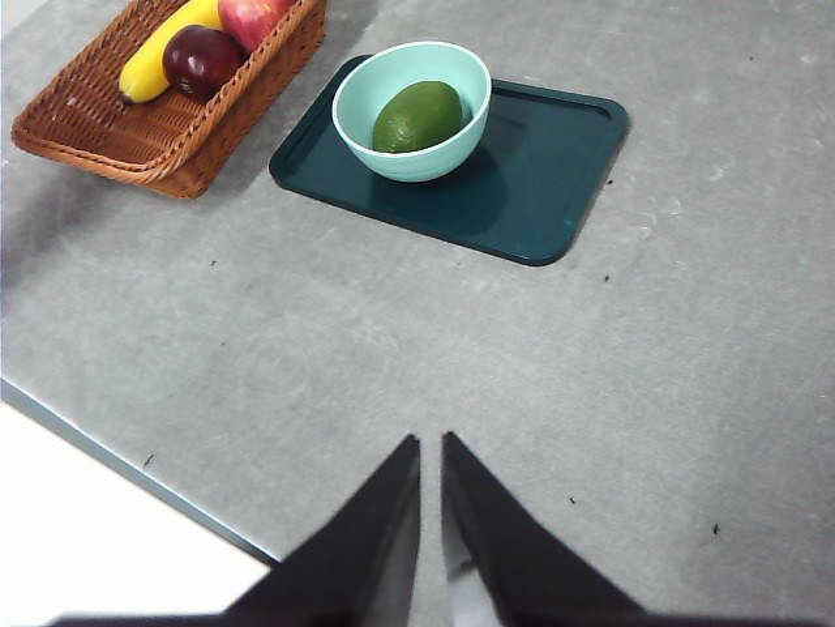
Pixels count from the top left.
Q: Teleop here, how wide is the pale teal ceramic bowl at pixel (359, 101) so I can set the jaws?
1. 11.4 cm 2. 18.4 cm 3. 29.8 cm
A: 1
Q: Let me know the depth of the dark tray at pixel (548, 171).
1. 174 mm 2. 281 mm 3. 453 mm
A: 3
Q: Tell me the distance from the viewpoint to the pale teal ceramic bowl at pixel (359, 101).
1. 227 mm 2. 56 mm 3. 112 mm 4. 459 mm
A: 4
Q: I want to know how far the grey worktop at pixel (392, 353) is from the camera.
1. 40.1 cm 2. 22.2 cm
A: 1
